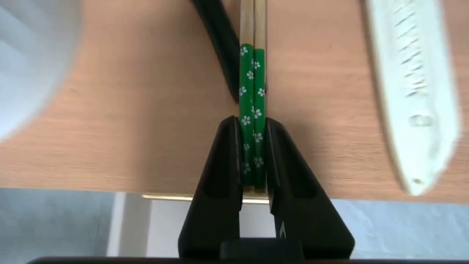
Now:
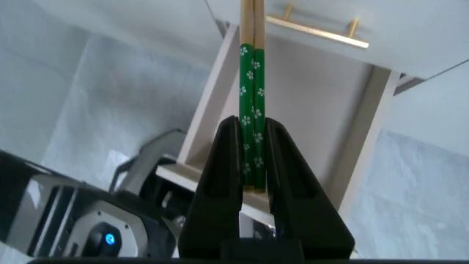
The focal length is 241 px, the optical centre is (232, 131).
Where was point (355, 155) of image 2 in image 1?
out of view
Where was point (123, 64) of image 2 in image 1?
[19, 197]
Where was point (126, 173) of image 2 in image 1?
out of view
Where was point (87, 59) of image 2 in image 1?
out of view
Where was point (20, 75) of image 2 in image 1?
out of view
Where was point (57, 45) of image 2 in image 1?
out of view
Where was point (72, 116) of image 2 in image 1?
out of view
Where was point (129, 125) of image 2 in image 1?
out of view
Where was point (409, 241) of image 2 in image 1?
out of view
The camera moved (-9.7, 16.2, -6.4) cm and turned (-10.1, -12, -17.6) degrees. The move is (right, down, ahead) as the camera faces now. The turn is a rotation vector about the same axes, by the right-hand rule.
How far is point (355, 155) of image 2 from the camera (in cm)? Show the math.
Same point in image 1: out of view, so can't triangulate
Estimated depth: about 46.9 cm
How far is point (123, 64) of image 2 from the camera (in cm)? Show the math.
Same point in image 1: (19, 197)
Lens distortion: small
Corrected for the turn = (19, 197) rotated by (10.1, 12, 17.6) degrees = (95, 98)
Disparity in y = 98 - 64 = 34 px
Pixels from centre = 98 - 131 = -33 px
Depth = (focal length * move down - pixels from centre * move ahead) / disparity = (241 * 16.2 - (-33) * (-6.4)) / 34 = (3904.2 - 211.2) / 34 = 3693 / 34 = 108.6 cm
